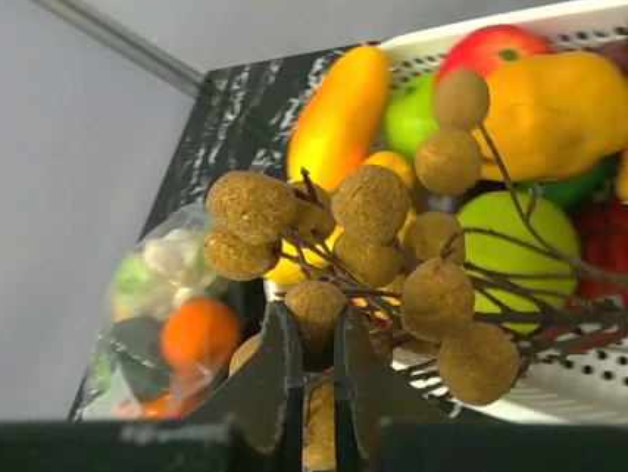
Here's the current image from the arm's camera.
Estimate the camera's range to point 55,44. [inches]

The depth is 30.2 in.

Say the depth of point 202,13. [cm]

Point 202,13 sits about 69.2 cm away.

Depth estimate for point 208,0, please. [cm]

Approximately 65.4 cm.

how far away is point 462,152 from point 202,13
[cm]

Approximately 61.1 cm.

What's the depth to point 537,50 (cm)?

About 33.3 cm from the camera.

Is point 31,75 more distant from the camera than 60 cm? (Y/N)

Y

